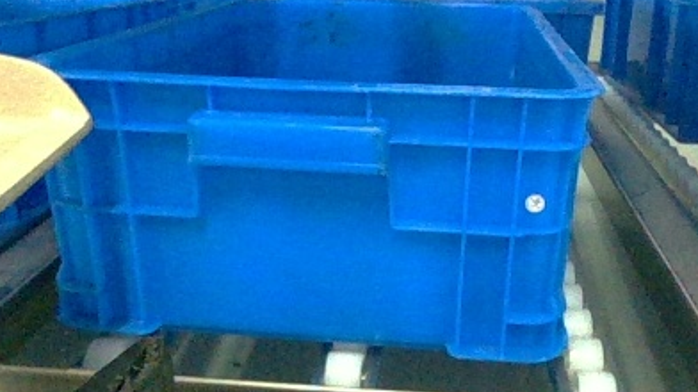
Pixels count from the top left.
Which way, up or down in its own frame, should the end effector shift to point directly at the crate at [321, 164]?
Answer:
down
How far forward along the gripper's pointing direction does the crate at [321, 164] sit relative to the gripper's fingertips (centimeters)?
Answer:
about 24.9 cm
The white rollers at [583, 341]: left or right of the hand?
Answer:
right
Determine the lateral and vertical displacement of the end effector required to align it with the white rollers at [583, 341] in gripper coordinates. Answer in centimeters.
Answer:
right 10.6 cm, down 22.8 cm
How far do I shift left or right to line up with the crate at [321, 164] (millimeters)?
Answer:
left 50 mm
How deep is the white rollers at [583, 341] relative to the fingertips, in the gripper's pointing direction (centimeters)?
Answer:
about 27.1 cm
